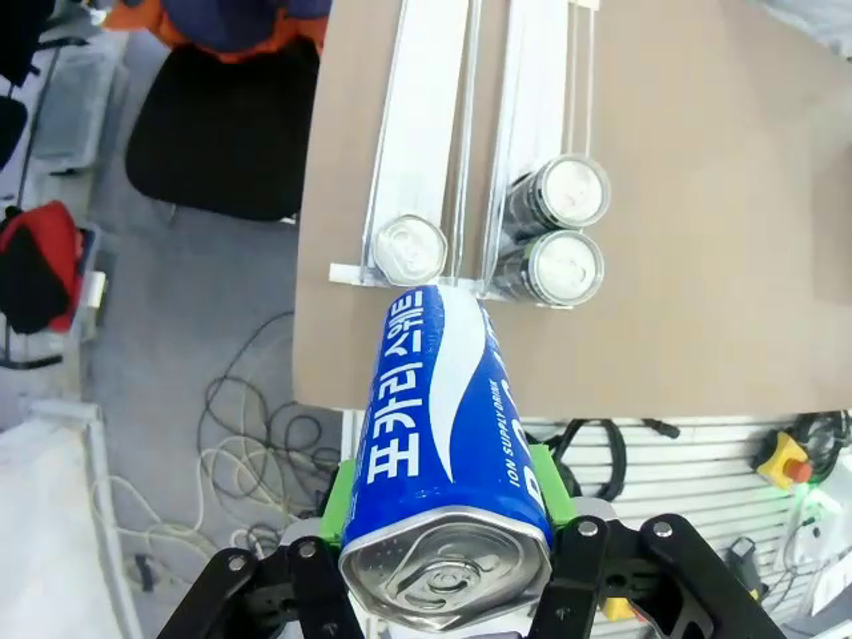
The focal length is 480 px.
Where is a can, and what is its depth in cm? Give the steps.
Location: (554, 269)
Opposite edges: (548, 233), (548, 304)
Apparent size = 304 - 233 = 71 px
Actual size ≈ 5.1 cm
Depth = focal length × actual size / apparent size = 480 × 5.1 / 71 = 34.5 cm
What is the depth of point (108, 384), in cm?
132.4
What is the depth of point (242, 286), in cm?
134.5
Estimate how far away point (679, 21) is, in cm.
47.5
